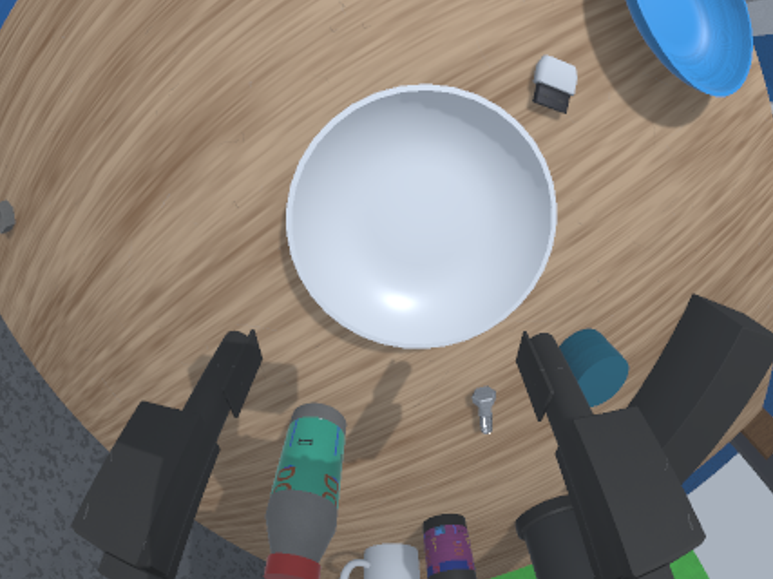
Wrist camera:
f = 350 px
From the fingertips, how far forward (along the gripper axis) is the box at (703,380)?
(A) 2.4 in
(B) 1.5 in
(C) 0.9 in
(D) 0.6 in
B
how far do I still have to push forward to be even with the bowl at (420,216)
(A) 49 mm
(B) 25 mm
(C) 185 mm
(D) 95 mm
D
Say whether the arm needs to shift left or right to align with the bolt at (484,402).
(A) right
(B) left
A
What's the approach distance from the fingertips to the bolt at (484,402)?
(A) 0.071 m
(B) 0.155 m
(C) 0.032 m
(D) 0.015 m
A
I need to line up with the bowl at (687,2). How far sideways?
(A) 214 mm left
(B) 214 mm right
B
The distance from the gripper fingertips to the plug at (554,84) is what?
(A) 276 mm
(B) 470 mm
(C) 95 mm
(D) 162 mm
D
